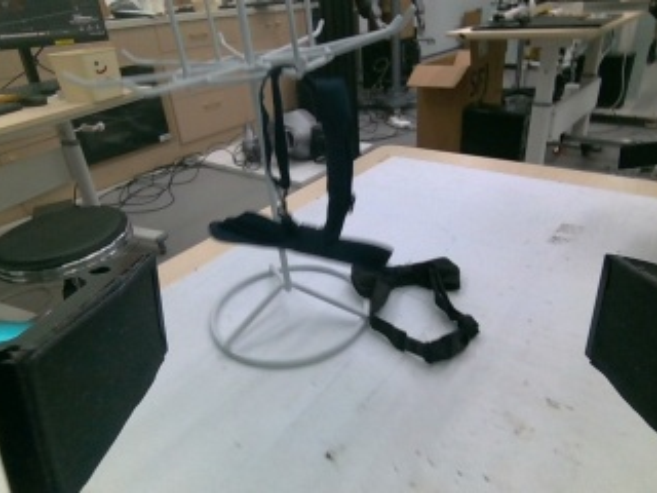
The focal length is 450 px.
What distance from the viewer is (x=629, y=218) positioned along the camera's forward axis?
48.5 cm

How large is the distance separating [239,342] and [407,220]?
255mm

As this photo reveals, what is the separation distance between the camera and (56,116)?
50.71 inches

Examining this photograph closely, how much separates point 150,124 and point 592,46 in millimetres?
2527

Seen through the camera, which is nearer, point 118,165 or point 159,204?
point 159,204

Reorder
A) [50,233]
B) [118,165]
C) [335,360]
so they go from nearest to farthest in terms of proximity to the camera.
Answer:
[335,360], [50,233], [118,165]

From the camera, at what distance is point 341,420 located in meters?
0.287

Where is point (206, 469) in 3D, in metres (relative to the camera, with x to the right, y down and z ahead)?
(-0.073, 0.133, 0.264)

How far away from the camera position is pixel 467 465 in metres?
0.254

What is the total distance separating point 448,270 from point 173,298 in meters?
0.257

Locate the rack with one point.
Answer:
(267, 150)

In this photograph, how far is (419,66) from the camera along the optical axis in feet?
7.133

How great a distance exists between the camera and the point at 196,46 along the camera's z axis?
2669mm

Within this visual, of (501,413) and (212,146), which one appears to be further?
(212,146)

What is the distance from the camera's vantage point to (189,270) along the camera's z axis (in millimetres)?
469

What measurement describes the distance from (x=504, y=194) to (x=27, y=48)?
1727mm

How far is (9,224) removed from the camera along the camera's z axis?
2.201 metres

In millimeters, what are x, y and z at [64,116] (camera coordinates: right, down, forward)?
(-784, -388, 1321)
